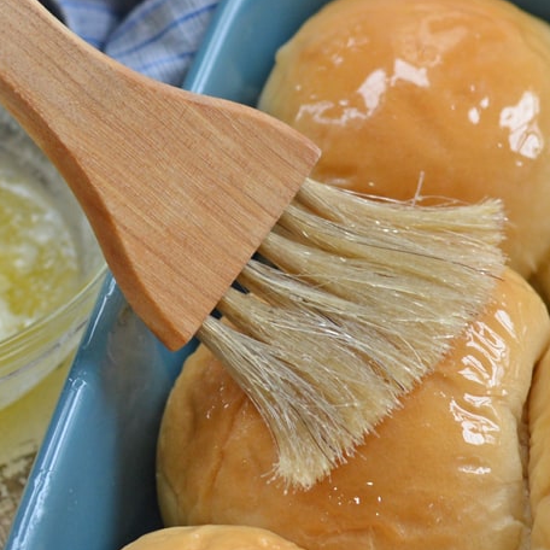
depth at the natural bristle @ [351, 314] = 30 centimeters
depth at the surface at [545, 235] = 34 centimeters
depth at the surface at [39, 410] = 37 centimeters
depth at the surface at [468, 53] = 34 centimeters
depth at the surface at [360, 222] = 31 centimeters
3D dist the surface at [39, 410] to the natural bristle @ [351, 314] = 11 centimeters
